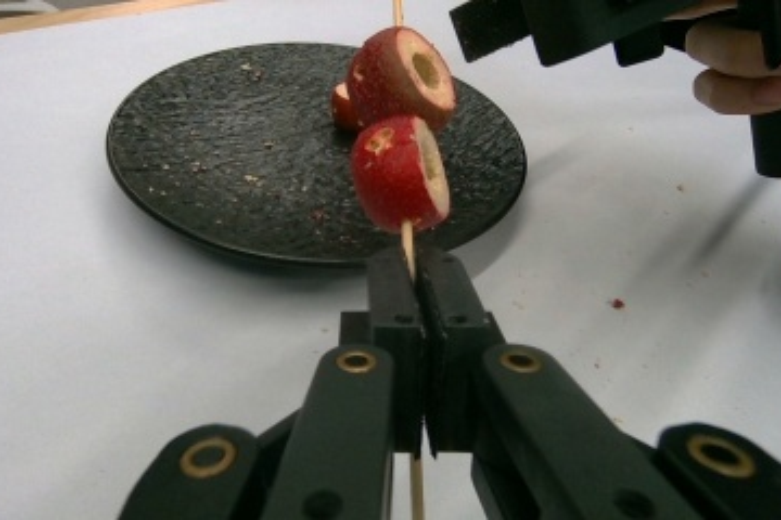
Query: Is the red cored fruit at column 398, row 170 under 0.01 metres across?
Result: No
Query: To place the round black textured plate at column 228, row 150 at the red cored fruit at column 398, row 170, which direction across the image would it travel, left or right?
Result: Right
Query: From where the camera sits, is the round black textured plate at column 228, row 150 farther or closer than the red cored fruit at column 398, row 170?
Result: Farther
